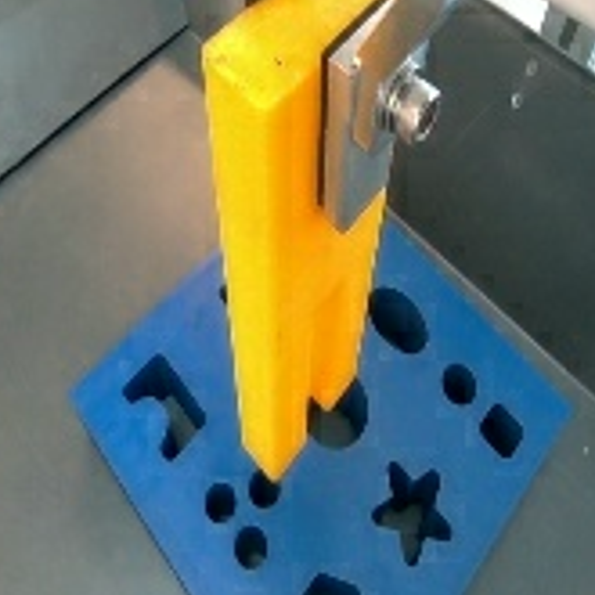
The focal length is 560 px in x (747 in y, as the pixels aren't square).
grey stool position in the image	Grey stool not visible.
